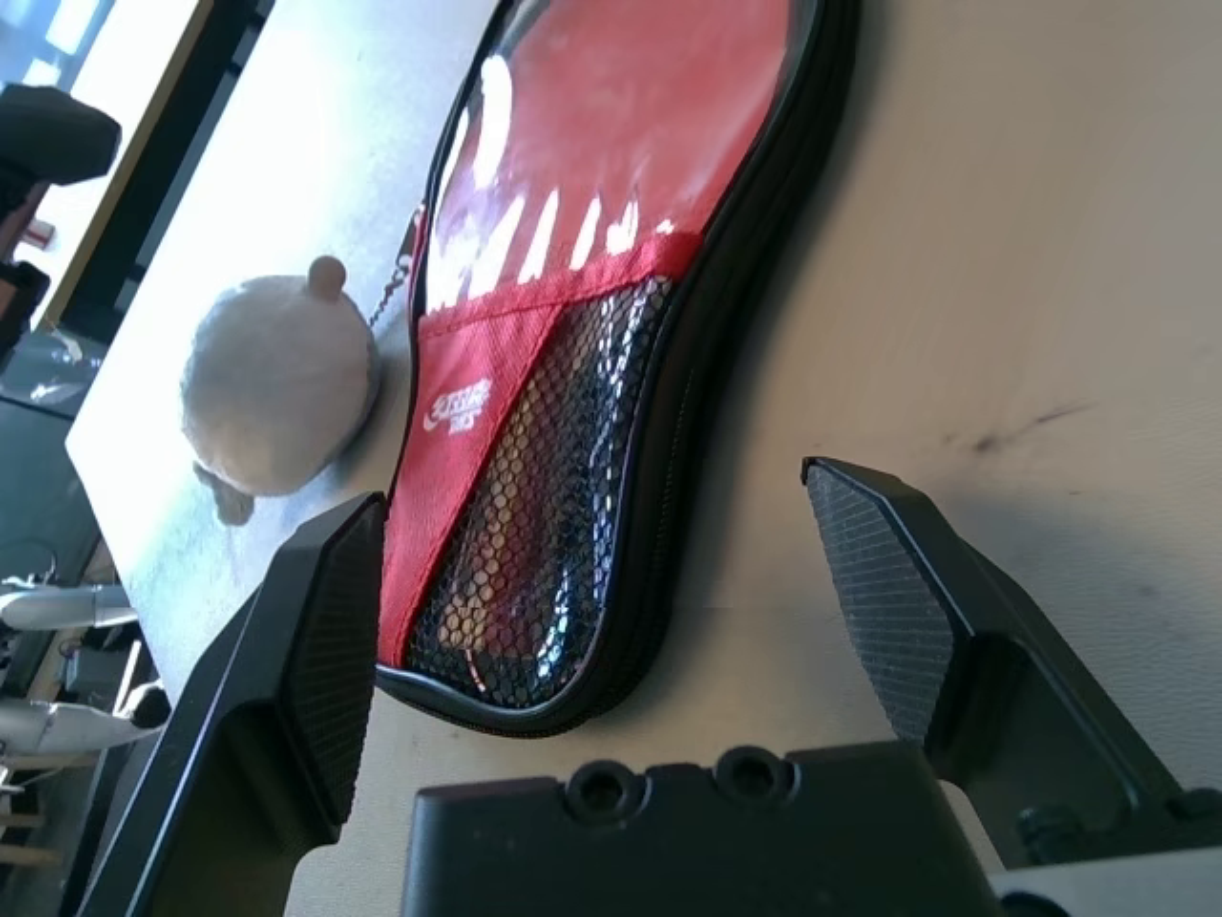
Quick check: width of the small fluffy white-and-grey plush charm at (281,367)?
about 7.8cm
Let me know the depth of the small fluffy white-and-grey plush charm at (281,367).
about 28.1cm
